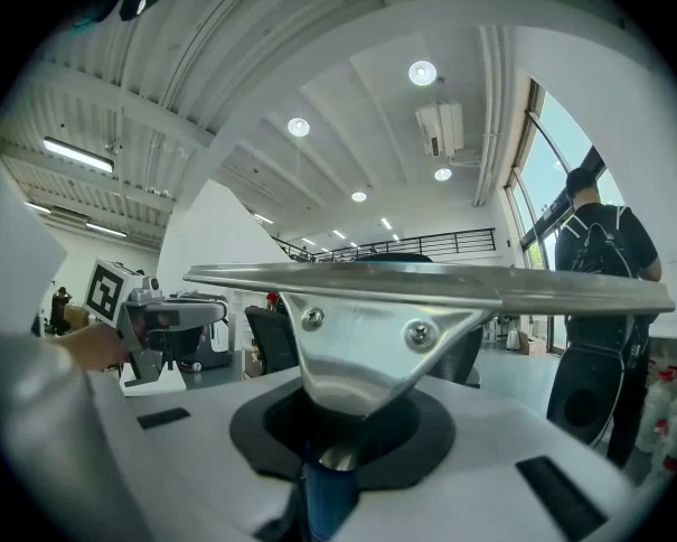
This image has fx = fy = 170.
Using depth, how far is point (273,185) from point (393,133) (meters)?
approximately 4.577 meters

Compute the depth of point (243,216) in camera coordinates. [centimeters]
approximately 391.2 centimeters

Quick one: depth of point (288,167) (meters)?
approximately 5.390 meters

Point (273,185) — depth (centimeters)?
approximately 602.0 centimeters

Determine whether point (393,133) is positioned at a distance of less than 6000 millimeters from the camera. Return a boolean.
true

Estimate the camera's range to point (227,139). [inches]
approximately 46.2 inches

